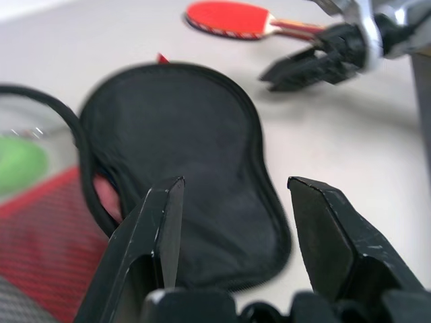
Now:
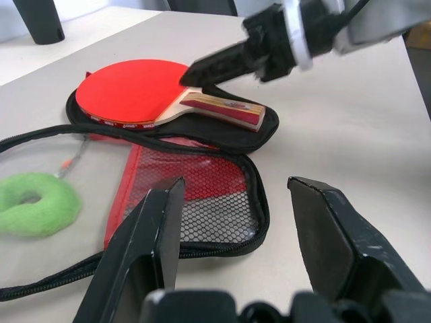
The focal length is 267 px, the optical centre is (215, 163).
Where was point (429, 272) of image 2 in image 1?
[404, 239]
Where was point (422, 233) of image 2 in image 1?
[404, 207]
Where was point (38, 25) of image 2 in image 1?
out of view
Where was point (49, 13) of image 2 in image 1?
out of view
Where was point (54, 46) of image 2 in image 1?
out of view
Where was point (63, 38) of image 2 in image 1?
out of view
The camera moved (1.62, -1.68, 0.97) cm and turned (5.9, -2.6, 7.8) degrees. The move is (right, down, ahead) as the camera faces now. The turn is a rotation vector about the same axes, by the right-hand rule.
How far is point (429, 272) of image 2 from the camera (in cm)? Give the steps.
Match in image 1: (404, 239)
Lens distortion: small
Without the rotation = (404, 239) rotated by (-5.9, 2.6, -7.8) degrees = (440, 243)
Parallax in y = 243 - 272 = -29 px
Pixels from centre = 243 - 163 = 80 px
Depth = (focal length · move down - pixels from centre · move ahead) / parallax = (267 · (-1.68) - 80 · 0.97) / (-29) = (-448.56 - 77.6) / (-29) = -526.16 / (-29) = 18.1 cm
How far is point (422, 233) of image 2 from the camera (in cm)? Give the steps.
Match in image 1: (404, 207)
Lens distortion: small
Without the rotation = (404, 207) rotated by (-5.9, 2.6, -7.8) degrees = (433, 209)
Parallax in y = 209 - 233 = -24 px
Pixels from centre = 209 - 163 = 46 px
Depth = (focal length · move down - pixels from centre · move ahead) / parallax = (267 · (-1.68) - 46 · 0.97) / (-24) = (-448.56 - 44.62) / (-24) = -493.18 / (-24) = 20.5 cm
